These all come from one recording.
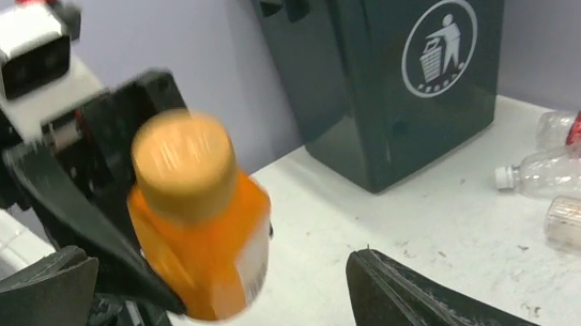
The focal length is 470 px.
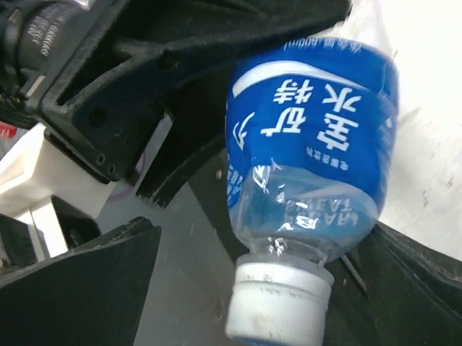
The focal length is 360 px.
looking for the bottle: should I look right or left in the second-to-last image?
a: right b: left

b

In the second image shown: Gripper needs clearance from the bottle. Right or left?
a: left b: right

a

